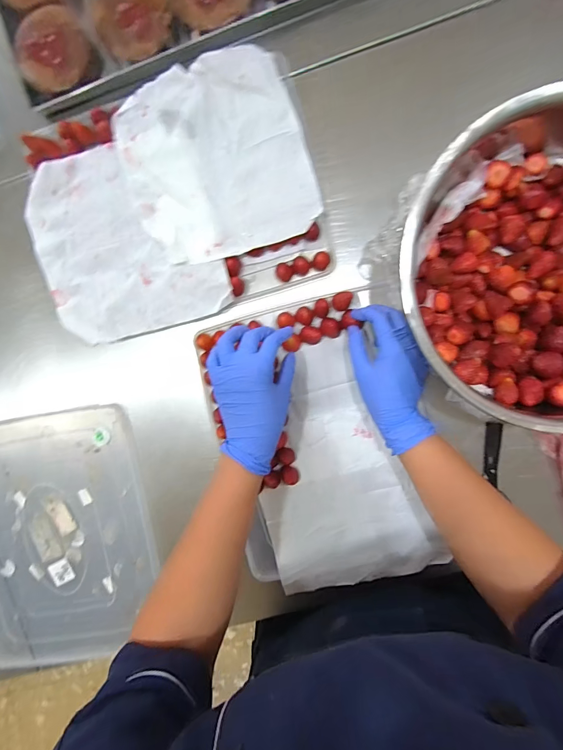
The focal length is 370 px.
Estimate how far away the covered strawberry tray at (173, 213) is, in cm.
46.1
